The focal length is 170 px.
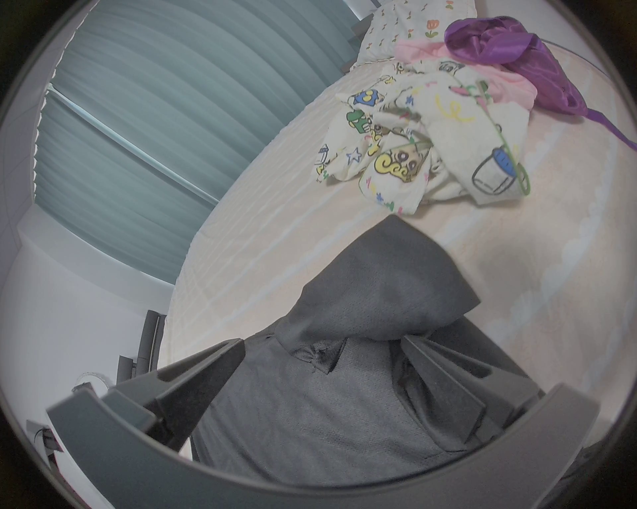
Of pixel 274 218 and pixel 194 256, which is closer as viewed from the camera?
pixel 274 218

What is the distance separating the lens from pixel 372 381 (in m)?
0.102

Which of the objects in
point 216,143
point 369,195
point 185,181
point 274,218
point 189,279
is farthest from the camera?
point 185,181

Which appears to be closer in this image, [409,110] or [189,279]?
[409,110]

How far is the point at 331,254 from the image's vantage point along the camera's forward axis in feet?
0.609

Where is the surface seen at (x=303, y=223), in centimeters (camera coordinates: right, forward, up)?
(-2.1, 24.9, 4.6)

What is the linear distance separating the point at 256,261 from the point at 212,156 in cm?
130.0

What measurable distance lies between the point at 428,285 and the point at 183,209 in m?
1.831

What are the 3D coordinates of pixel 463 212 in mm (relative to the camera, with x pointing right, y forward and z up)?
(117, 110, 34)

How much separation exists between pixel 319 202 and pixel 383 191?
0.434 ft

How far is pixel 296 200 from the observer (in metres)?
0.293

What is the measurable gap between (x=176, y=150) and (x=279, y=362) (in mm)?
1585

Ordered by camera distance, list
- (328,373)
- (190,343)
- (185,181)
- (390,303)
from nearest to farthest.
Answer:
(390,303) → (328,373) → (190,343) → (185,181)

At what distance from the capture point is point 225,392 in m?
0.193

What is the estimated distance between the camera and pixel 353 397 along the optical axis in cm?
10.3

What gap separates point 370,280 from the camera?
0.348 ft

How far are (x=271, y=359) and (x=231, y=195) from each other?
2.765 ft

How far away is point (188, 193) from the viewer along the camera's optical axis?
48.01 inches

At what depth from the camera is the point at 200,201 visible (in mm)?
1302

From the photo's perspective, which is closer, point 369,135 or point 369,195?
point 369,195

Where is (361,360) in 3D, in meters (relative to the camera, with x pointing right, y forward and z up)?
(0.032, 0.113, -0.078)

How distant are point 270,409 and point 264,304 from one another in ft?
0.428

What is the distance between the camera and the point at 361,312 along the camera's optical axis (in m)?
0.100
